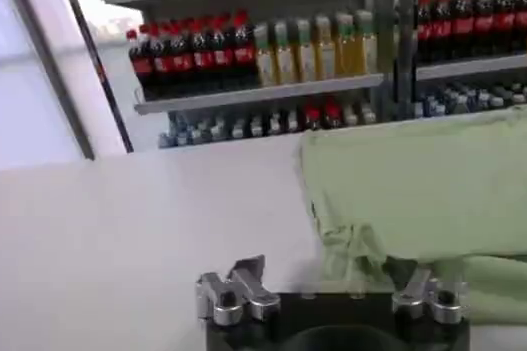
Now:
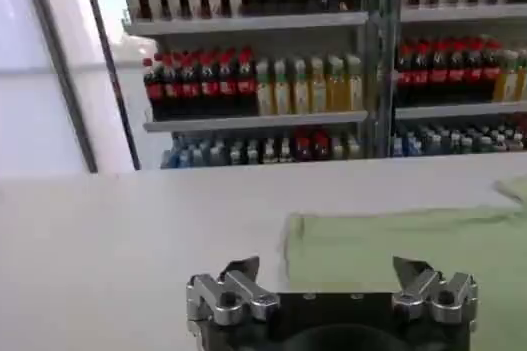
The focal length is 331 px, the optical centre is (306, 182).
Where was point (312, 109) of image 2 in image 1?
[320, 75]
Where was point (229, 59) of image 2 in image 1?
[223, 25]
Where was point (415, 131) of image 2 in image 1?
[436, 94]
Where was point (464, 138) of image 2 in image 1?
[494, 98]
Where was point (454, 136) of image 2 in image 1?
[482, 96]
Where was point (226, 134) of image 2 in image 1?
[227, 111]
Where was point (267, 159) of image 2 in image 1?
[273, 135]
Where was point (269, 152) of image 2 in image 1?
[275, 128]
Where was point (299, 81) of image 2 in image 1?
[303, 44]
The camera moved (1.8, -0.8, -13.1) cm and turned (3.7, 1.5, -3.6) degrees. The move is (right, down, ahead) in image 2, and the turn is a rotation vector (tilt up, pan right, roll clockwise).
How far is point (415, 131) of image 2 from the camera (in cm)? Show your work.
Match in image 1: (436, 94)
Lens distortion: small
Without the rotation = (436, 94) rotated by (-3.7, -1.5, 3.6) degrees = (429, 125)
Parallax in x = 429 − 415 = 14 px
Pixels from centre = 429 − 306 = 123 px
Depth = (focal length × move right − pixels from centre × move ahead) ÷ parallax = (331 × 1.8 − 123 × (-13.1)) ÷ 14 = (595.8 − (-1611.3)) ÷ 14 = 2207.1 ÷ 14 = 157.7 cm
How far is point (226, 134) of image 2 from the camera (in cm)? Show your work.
Match in image 1: (227, 111)
Lens distortion: small
Without the rotation = (227, 111) rotated by (-3.7, -1.5, 3.6) degrees = (223, 128)
Parallax in y = 128 − 134 = -6 px, too small to triangulate
Depth by eye ≈ 154.3 cm
